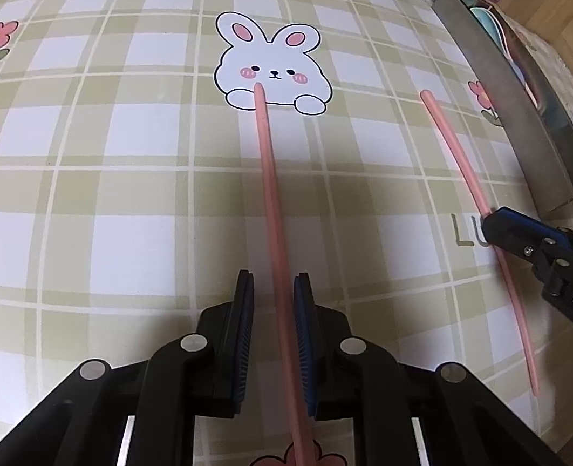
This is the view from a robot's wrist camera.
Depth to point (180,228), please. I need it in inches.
5.3 inches
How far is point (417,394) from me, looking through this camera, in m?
0.068 meters
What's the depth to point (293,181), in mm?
157 millimeters
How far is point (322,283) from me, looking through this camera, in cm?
14.3 centimeters
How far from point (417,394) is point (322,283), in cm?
7.9 centimeters
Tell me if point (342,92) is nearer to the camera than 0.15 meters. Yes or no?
no
